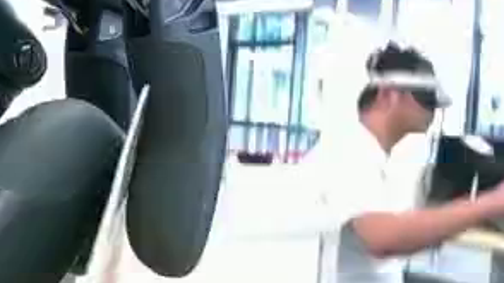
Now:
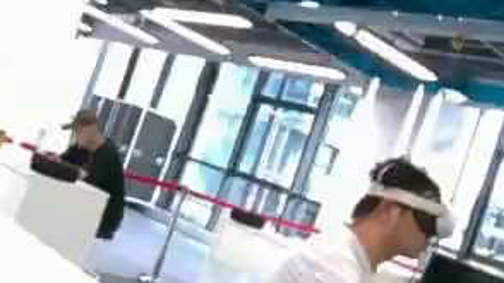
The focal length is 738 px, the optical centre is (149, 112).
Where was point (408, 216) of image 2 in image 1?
[408, 97]
